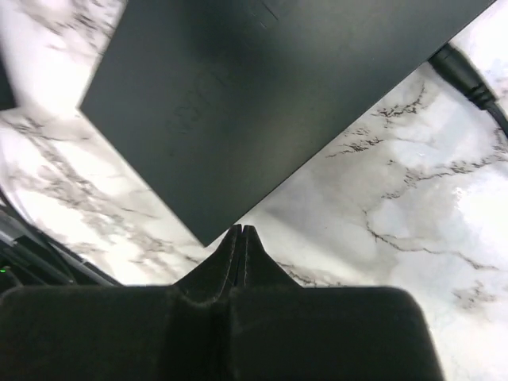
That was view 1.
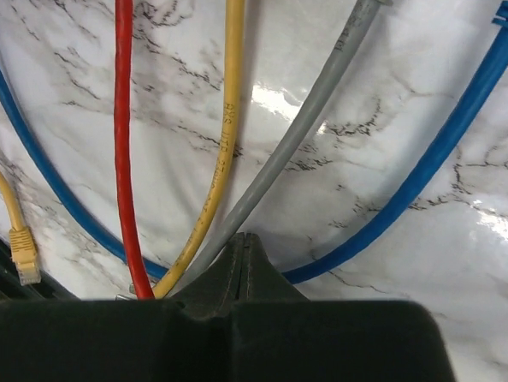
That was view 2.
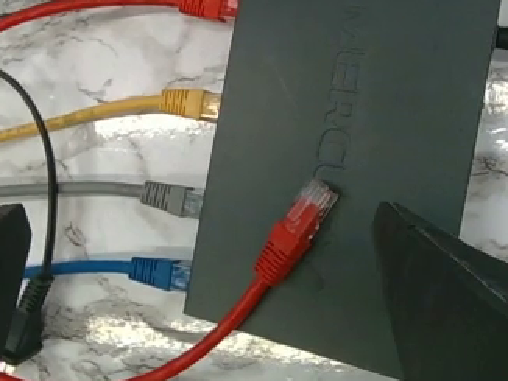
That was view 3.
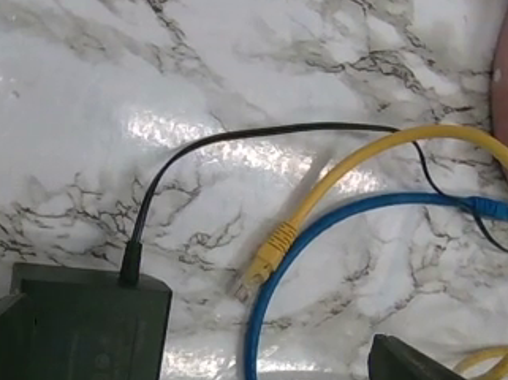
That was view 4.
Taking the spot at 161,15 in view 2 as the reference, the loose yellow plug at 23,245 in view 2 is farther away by 3.9 inches.
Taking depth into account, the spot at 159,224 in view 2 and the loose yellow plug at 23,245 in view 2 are 4.8 inches apart.
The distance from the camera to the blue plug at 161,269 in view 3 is 10.6 inches.
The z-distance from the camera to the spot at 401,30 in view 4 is 12.5 inches.
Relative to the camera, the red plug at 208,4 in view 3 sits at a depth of 10.2 inches.
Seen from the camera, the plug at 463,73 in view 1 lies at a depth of 4.0 inches.
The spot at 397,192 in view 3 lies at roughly 8.9 inches from the camera.
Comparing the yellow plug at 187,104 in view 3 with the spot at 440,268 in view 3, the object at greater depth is the yellow plug at 187,104 in view 3.
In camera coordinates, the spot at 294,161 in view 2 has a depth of 5.0 inches.
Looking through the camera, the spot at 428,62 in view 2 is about 3.8 inches away.
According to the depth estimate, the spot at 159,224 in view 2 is 6.8 inches from the camera.
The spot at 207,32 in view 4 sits 10.8 inches from the camera.
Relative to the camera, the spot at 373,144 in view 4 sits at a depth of 11.5 inches.
